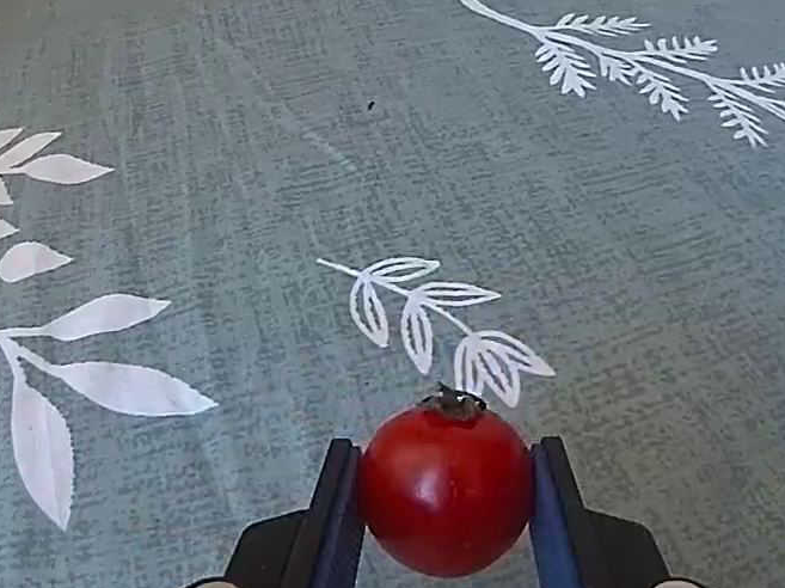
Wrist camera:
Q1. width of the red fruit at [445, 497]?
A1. The red fruit at [445, 497]: about 1.1 inches.

